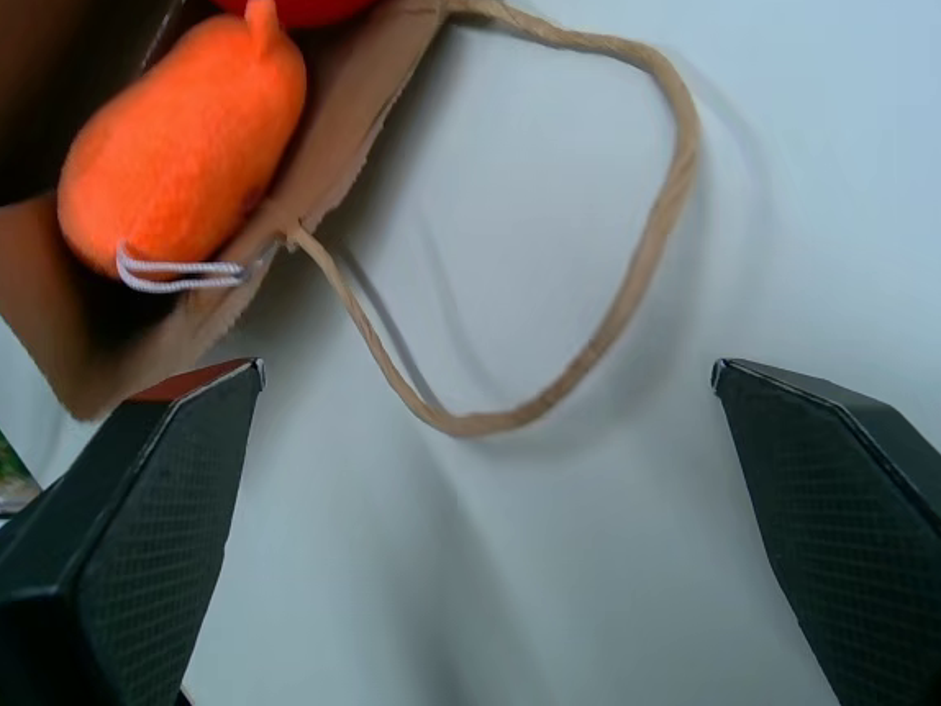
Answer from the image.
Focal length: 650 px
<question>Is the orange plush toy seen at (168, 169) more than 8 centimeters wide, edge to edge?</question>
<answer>no</answer>
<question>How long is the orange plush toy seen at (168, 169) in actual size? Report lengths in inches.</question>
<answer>2.9</answer>
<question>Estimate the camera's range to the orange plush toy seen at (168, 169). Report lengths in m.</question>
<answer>0.155</answer>
